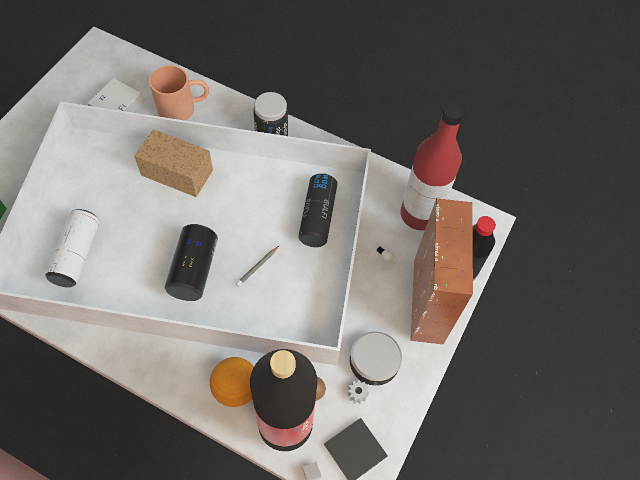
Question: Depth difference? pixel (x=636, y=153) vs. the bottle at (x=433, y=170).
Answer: I'd say 111.1 cm.

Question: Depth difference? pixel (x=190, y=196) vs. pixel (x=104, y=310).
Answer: I'd say 19.3 cm.

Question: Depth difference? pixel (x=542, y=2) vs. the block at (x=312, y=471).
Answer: I'd say 151.0 cm.

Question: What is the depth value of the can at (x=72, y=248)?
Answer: Around 114.1 cm.

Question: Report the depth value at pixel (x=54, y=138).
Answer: It's 125.7 cm away.

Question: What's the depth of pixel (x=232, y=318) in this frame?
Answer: Roughly 114.5 cm.

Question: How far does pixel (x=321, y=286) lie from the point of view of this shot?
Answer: I'd estimate 118.0 cm.

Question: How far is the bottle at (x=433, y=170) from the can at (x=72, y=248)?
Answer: Best guess: 62.8 cm.

